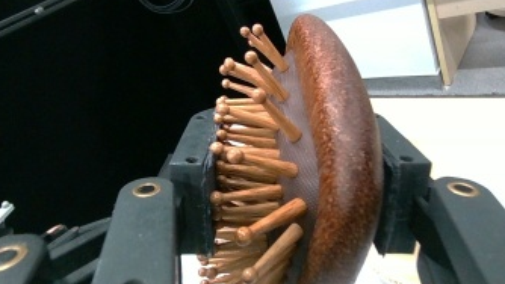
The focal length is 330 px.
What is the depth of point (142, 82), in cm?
141.3
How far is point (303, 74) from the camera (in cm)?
8.7
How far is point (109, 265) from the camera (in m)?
0.05
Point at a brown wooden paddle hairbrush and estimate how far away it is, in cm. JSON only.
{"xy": [297, 200], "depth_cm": 8.1}
